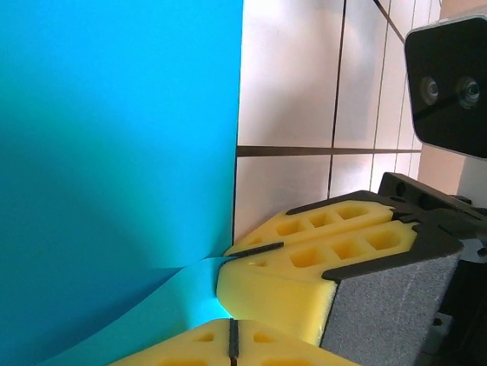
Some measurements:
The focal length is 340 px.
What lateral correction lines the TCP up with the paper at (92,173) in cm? Left: 3.2 centimetres.
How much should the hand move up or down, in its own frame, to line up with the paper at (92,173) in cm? Up: 4.6 centimetres.
